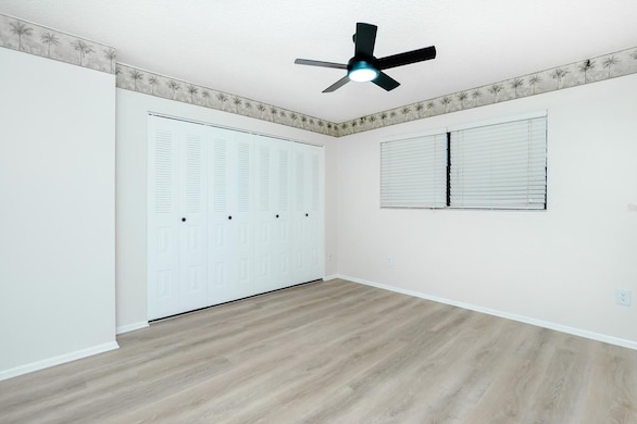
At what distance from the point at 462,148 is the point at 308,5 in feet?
8.39

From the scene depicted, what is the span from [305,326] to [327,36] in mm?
2687

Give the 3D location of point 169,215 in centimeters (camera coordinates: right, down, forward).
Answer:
(-164, 4, 333)

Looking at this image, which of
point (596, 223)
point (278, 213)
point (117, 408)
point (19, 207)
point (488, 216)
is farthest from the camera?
point (278, 213)

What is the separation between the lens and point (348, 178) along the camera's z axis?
5047 millimetres

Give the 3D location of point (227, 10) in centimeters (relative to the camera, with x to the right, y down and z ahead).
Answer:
(-64, -142, 212)

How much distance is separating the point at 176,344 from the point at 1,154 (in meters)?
1.98

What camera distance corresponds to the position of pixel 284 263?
4496 mm

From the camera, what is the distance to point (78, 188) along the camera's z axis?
2.50 metres

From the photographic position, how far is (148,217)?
318 centimetres

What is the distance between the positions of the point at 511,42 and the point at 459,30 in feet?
1.82

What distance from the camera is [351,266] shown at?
5022 millimetres

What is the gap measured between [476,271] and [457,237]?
45 centimetres

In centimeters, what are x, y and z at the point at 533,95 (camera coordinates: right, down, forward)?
(226, -123, 318)

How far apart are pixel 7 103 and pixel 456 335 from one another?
417cm

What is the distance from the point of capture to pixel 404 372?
7.56 ft

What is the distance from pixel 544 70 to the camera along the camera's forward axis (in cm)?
307

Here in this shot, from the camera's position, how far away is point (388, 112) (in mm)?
4440

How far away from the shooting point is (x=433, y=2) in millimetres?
2024

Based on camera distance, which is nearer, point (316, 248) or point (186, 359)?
point (186, 359)

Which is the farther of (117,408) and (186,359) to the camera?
(186,359)

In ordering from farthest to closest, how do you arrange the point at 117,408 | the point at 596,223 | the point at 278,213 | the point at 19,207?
the point at 278,213
the point at 596,223
the point at 19,207
the point at 117,408
